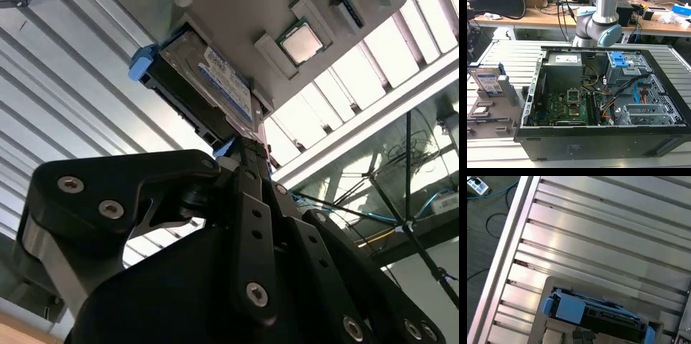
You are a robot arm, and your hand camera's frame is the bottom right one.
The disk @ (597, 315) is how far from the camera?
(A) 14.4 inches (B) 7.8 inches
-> (B)
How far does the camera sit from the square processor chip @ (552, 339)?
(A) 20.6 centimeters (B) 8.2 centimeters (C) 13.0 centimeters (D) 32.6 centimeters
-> (D)
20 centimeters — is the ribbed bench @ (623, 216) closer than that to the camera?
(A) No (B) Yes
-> (A)
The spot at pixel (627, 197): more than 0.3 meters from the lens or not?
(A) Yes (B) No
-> (A)
